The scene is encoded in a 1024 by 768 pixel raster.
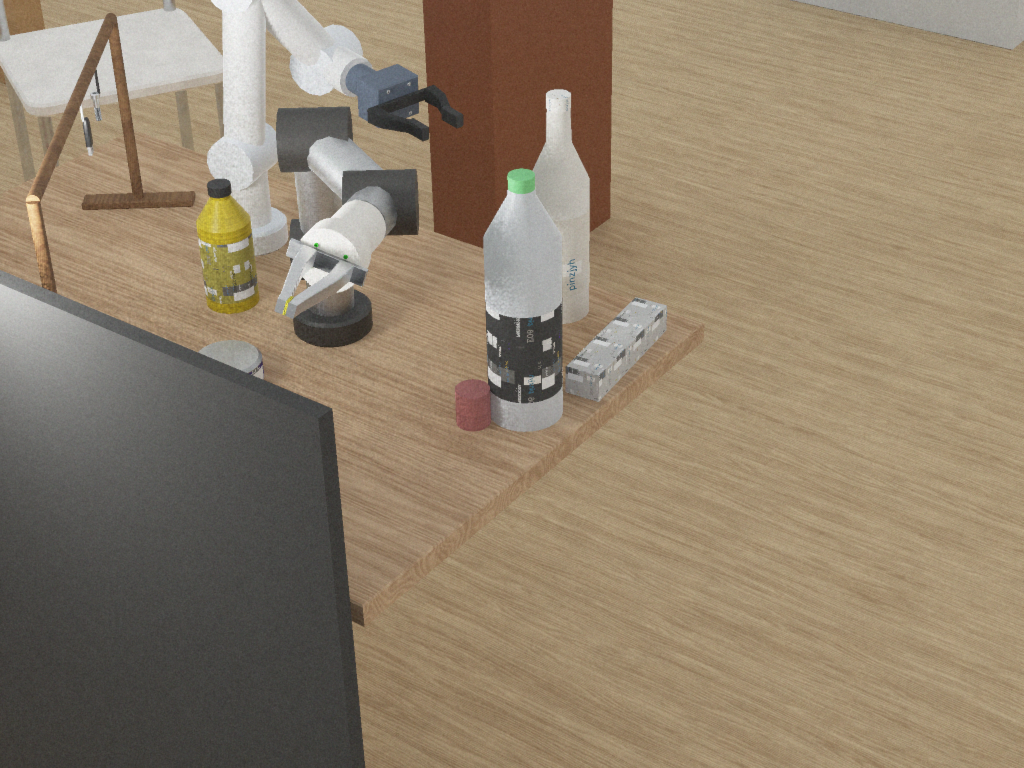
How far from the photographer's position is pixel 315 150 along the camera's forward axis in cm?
206.1

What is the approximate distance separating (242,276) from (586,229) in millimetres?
450

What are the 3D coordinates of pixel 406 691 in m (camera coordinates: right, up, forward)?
(-0.168, -0.490, 2.812)

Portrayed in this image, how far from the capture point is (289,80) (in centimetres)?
485.5

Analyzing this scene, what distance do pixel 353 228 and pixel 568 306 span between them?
441 mm

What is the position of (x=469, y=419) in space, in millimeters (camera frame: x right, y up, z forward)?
(-49, -41, 2055)

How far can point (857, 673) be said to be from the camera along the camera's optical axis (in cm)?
282.6

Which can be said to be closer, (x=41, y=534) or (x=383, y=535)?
(x=383, y=535)

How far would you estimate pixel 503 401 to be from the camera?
2.05 m

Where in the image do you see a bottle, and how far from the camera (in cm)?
(227, 252), 225.1 cm

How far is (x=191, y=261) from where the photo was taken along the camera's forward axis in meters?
2.42

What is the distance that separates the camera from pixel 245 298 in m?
2.30

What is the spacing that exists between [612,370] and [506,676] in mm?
875

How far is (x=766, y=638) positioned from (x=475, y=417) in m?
1.04

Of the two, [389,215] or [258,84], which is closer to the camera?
[389,215]

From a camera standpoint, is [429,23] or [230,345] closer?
[230,345]

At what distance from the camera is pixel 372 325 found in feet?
7.41

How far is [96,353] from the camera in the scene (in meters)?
1.80
